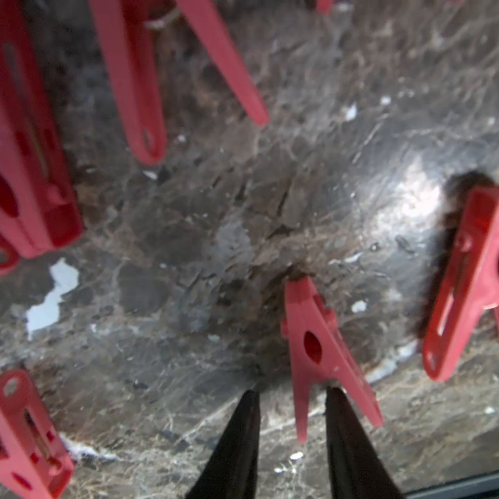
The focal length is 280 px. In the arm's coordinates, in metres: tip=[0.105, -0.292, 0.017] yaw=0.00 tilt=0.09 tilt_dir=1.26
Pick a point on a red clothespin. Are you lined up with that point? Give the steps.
Red clothespin: pixel (491, 277)
Where the gripper would land: (289, 400)
Error right in the picture ≈ 0.052 m
Error up in the picture ≈ 0.048 m
Picture right, in the arm's axes = (cos(yaw), sin(yaw)) = (cos(0.00), sin(0.00)) = (1.000, 0.000)
Picture up, in the arm's axes = (-sin(yaw), cos(yaw)) = (0.000, 1.000)
Move = error right × picture right + error up × picture up = 0.052 × (1.000, 0.000) + 0.048 × (0.000, 1.000) = (0.052, 0.048) m
New position = tip + move = (0.105, -0.292) + (0.052, 0.048) = (0.157, -0.244) m
Distance to move = √(0.052² + 0.048²) = 0.071 m
Lined up (within 0.02 m)? 0.071 ≥ 0.02, so no
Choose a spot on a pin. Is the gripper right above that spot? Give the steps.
Pin: pixel (0, 433)
Where the gripper would land: (289, 400)
Error right in the picture ≈ -0.094 m
Error up in the picture ≈ -0.006 m
Picture right, in the arm's axes = (cos(yaw), sin(yaw)) = (cos(0.00), sin(0.00)) = (1.000, 0.000)
Picture up, in the arm's axes = (-sin(yaw), cos(yaw)) = (0.000, 1.000)
Move = error right × picture right + error up × picture up = -0.094 × (1.000, 0.000) + (-0.006) × (0.000, 1.000) = (-0.094, -0.006) m
New position = tip + move = (0.105, -0.292) + (-0.094, -0.006) = (0.011, -0.298) m
Distance to move = √((-0.094)² + (-0.006)²) = 0.094 m
Lined up (within 0.02 m)? 0.094 ≥ 0.02, so no
